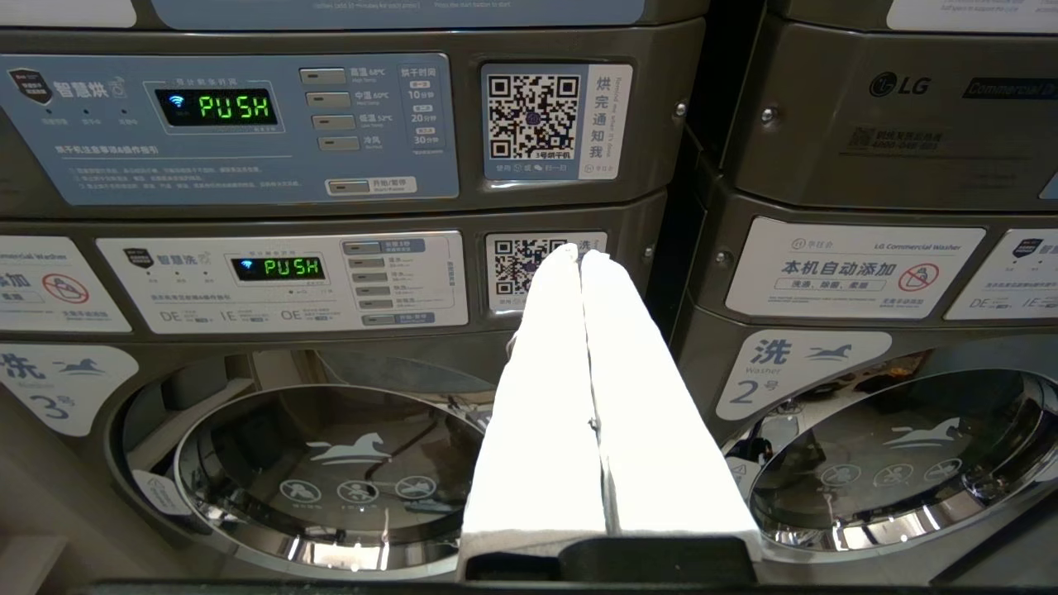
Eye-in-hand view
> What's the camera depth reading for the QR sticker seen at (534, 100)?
Around 36.4 cm
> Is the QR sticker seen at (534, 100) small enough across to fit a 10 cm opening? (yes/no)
Yes
